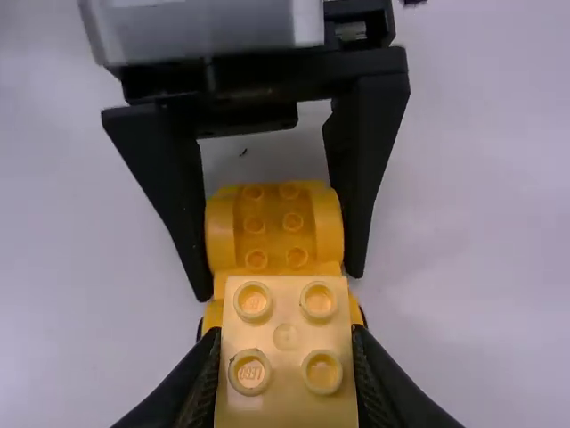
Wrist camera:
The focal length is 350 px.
- What depth does the camera see the pale yellow block at (x=285, y=360) at? Roughly is fine.
- It's about 8 centimeters away.
